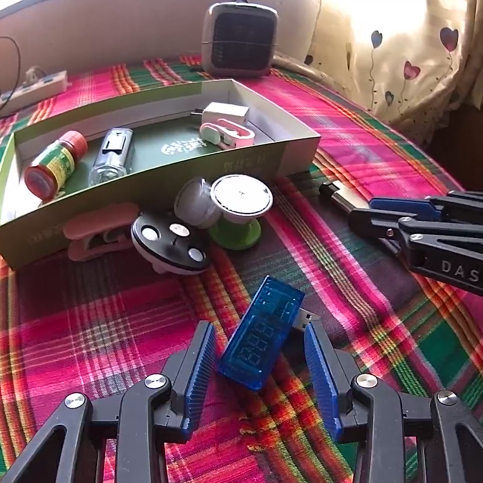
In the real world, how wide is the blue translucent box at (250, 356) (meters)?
0.021 meters
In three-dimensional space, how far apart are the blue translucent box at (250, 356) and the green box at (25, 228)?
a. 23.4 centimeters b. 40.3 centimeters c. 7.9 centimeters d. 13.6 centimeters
d.
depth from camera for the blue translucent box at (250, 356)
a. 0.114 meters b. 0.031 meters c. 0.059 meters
a.
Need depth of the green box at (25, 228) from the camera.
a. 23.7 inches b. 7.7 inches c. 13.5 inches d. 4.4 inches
d.
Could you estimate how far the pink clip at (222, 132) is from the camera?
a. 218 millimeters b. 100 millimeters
a.
